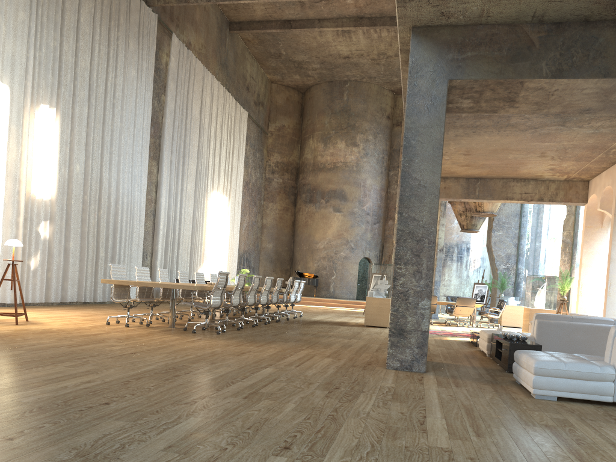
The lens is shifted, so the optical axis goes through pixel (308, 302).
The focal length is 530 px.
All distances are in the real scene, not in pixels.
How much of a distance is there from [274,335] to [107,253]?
7345 millimetres

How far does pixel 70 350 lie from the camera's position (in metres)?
5.75

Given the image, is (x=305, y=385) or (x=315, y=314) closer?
(x=305, y=385)

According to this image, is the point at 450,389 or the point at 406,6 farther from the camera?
the point at 406,6

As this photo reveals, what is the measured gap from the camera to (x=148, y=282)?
8363 millimetres

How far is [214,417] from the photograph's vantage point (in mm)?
3380

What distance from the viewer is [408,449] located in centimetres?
298

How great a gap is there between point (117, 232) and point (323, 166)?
601 inches

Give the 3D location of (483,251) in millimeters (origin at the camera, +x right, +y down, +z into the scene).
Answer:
(8896, -2604, 26818)

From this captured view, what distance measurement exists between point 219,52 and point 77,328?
16.8 metres

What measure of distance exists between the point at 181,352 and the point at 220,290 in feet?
9.00

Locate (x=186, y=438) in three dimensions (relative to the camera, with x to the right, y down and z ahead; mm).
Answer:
(-667, 743, 2895)

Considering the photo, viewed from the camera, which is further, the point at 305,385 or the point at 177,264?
the point at 177,264

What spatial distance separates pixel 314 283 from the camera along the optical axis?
2636 centimetres

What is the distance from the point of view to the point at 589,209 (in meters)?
12.7

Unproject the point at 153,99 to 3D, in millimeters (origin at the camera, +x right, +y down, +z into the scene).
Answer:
(-4782, -6289, 16383)

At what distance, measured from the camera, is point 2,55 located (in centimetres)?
1030

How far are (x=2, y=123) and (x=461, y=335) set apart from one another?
34.7 ft

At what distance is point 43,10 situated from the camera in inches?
445

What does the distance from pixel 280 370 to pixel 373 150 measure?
948 inches

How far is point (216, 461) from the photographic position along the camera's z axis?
101 inches

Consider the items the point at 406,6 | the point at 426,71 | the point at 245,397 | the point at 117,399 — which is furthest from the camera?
the point at 426,71

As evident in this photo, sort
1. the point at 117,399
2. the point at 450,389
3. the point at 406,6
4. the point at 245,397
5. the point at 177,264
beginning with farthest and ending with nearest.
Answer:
the point at 177,264 → the point at 406,6 → the point at 450,389 → the point at 245,397 → the point at 117,399
